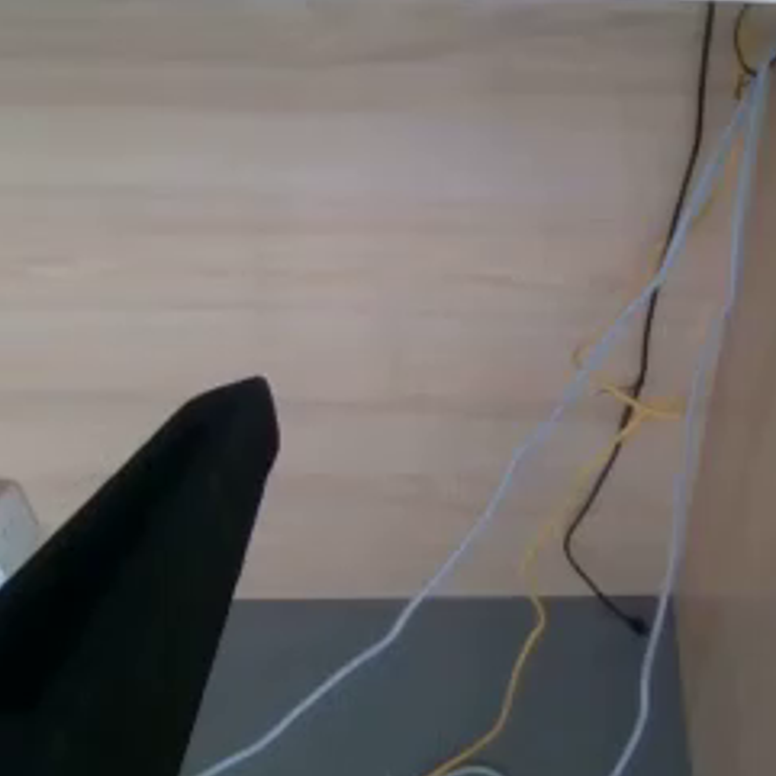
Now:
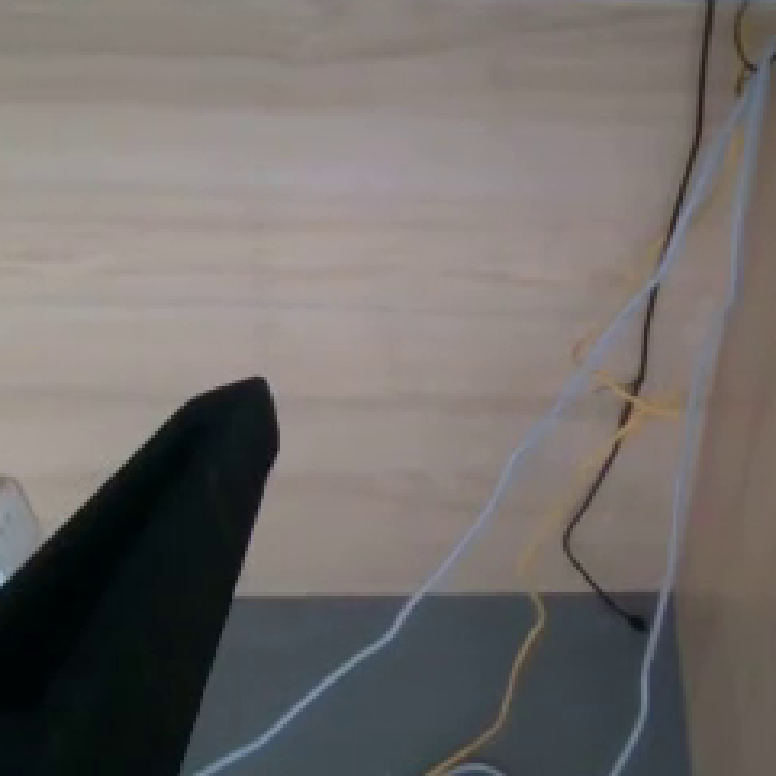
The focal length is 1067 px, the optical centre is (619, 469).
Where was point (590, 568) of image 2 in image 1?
[591, 571]
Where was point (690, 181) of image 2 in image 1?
[690, 185]
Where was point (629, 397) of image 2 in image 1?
[629, 400]
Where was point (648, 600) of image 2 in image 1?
[648, 603]
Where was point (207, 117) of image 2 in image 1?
[209, 121]
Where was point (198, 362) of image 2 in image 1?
[200, 364]
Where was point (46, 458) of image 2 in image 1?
[48, 461]
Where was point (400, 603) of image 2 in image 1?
[401, 606]
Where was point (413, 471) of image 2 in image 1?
[414, 474]
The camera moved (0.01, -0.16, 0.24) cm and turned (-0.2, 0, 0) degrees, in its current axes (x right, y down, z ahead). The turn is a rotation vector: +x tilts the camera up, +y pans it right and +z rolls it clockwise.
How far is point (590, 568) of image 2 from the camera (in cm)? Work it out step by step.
In image 1: (591, 571)
Lens distortion: small
Without the rotation = (591, 571) rotated by (0.2, 0, 0) degrees = (591, 567)
Disparity in x = 591 - 590 = 1 px, too small to triangulate
Estimated depth ≈ 117.8 cm
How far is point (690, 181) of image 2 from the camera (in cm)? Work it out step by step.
In image 1: (690, 185)
Lens distortion: small
Without the rotation = (690, 185) rotated by (0.2, 0, 0) degrees = (690, 181)
Disparity in x = 690 - 690 = 0 px, too small to triangulate
Estimated depth ≈ 82.5 cm
